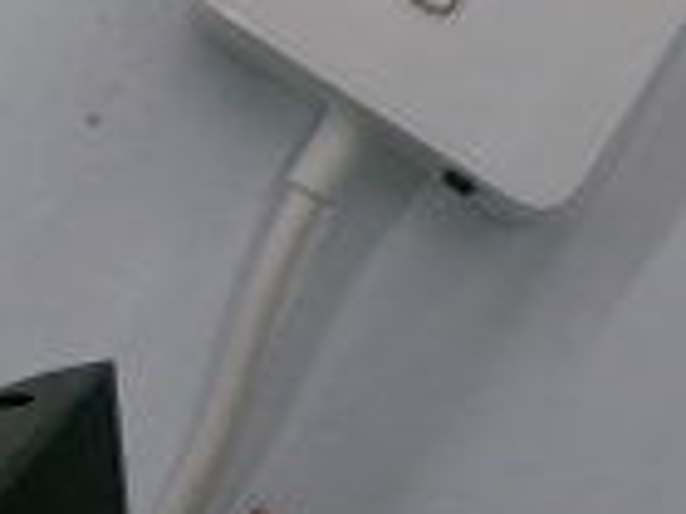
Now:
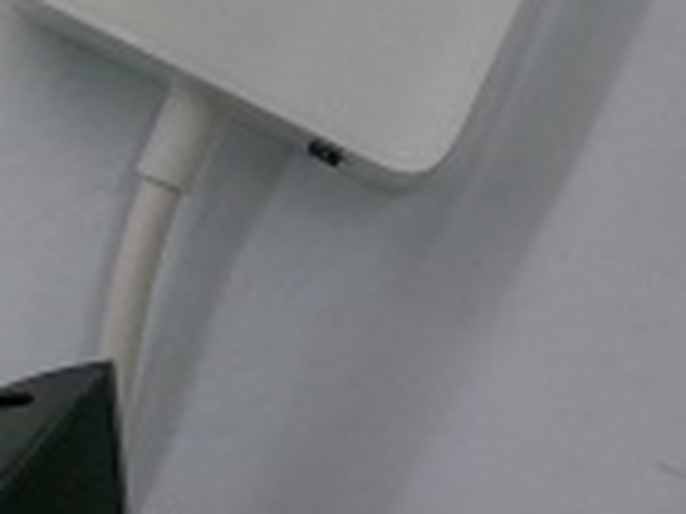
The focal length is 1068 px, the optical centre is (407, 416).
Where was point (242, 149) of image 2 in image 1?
[382, 171]
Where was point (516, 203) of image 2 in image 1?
[621, 249]
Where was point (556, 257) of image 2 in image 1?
[651, 302]
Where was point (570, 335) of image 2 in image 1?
[656, 376]
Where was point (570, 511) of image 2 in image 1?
out of view
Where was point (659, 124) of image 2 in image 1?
out of view
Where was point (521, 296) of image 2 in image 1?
[616, 334]
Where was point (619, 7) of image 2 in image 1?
out of view
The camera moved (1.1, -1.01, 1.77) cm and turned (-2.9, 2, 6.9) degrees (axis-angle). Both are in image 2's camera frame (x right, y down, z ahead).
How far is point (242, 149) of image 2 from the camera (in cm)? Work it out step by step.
Match in image 1: (382, 171)
Lens distortion: small
Without the rotation = (382, 171) rotated by (2.9, -2, -6.9) degrees = (311, 120)
Disparity in x = 311 - 242 = 69 px
Pixels from centre = 311 - 407 = -96 px
Depth = (focal length * move right - pixels from centre * move ahead) / disparity = (1068 * 1.1 - (-96) * 1.77) / 69 = (1174.8 - (-169.92)) / 69 = 1344.72 / 69 = 19.5 cm
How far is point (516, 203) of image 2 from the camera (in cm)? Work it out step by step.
Match in image 1: (621, 249)
Lens distortion: small
Without the rotation = (621, 249) rotated by (2.9, -2, -6.9) degrees = (560, 172)
Disparity in x = 560 - 516 = 44 px
Pixels from centre = 560 - 407 = 153 px
Depth = (focal length * move right - pixels from centre * move ahead) / disparity = (1068 * 1.1 - 153 * 1.77) / 44 = (1174.8 - 270.81) / 44 = 903.99 / 44 = 20.5 cm
